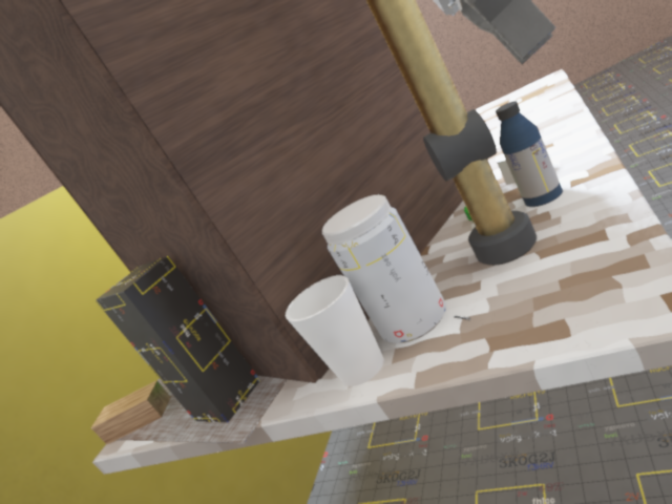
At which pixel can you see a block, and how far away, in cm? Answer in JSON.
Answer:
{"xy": [131, 413], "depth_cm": 70.7}

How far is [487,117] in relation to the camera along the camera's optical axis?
119.9 centimetres

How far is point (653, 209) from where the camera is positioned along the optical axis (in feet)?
6.359

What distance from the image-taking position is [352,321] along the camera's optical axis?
0.509 metres

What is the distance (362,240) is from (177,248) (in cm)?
22.4

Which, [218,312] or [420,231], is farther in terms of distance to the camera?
[420,231]

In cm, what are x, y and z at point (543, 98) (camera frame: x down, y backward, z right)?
(-34.0, -109.5, 45.8)

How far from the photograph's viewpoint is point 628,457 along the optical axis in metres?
1.159

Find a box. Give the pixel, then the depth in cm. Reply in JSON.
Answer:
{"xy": [180, 340], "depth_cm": 57.6}

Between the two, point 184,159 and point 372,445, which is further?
point 372,445

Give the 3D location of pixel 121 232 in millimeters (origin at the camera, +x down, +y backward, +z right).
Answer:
(-25, -649, -281)

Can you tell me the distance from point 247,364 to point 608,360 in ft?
1.365

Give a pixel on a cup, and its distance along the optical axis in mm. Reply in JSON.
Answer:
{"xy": [337, 330], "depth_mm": 501}

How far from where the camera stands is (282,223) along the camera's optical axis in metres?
0.569

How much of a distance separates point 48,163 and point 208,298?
28.3 cm

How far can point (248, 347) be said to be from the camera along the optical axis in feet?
2.067

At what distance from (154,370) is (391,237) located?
34.1 centimetres

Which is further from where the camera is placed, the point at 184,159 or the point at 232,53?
the point at 232,53

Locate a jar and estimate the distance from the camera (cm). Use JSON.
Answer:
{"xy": [384, 269], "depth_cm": 51.5}

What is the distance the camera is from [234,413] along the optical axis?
2.010ft

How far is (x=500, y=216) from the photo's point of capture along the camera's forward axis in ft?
1.908
